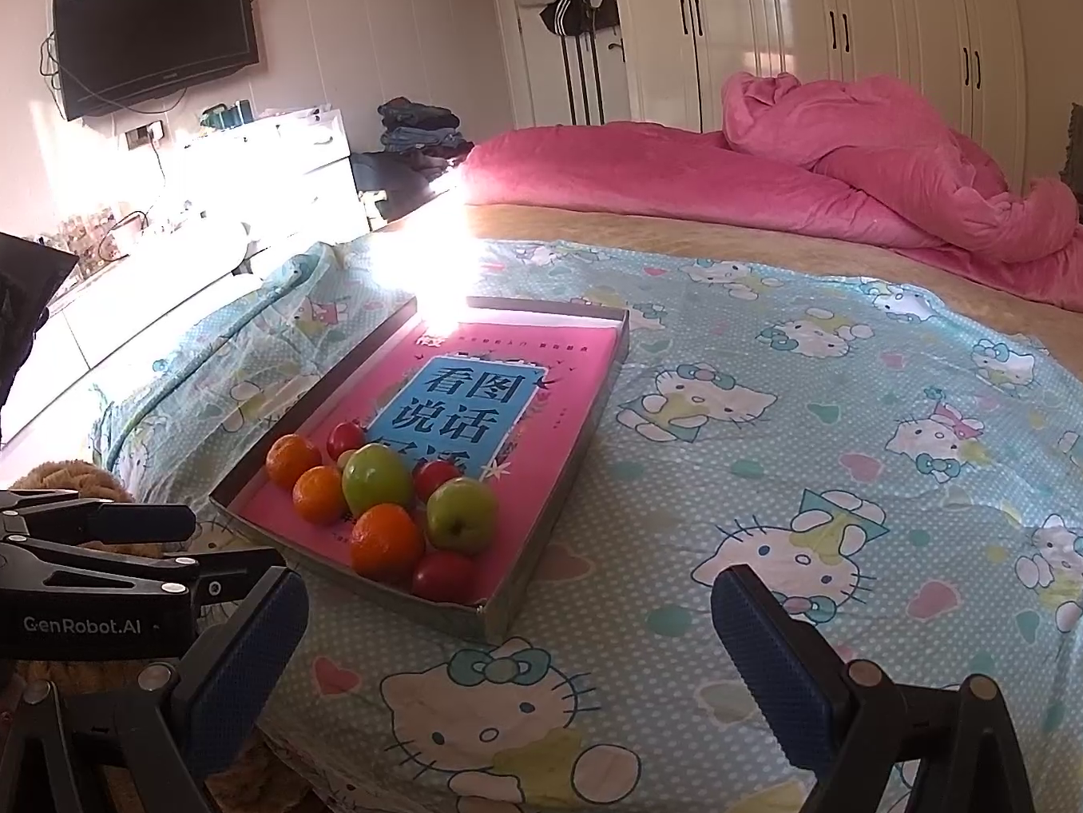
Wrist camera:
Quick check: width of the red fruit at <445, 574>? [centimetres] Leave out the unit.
3.1
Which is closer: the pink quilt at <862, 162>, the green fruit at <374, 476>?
green fruit
